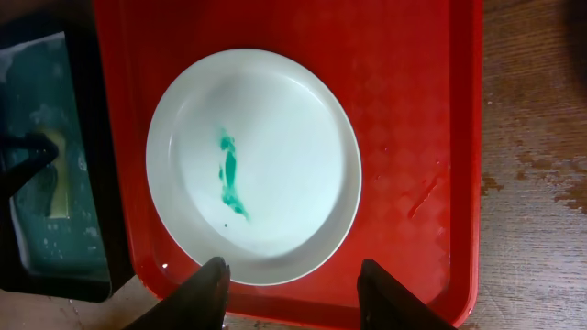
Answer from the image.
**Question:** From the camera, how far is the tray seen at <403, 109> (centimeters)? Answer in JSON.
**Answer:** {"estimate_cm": 21.1}

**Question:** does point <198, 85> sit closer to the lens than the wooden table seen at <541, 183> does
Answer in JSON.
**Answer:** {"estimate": false}

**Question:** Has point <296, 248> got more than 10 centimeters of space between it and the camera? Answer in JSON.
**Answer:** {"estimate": true}

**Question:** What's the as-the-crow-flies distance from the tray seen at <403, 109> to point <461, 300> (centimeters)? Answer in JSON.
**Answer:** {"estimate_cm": 14.0}

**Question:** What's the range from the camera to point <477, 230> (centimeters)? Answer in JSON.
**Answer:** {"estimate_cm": 19.3}

